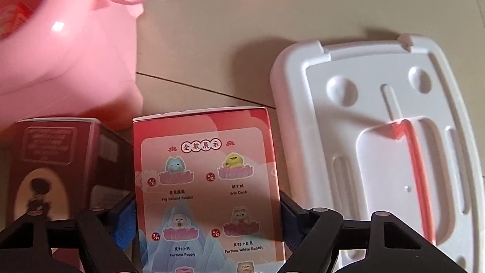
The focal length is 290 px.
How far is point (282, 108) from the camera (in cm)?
21.9
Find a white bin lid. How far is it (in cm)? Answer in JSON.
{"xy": [376, 132], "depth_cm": 20.3}
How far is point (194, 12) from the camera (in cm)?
26.6
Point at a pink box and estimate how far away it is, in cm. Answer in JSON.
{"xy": [206, 181], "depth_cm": 11.8}
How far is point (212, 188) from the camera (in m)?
0.12
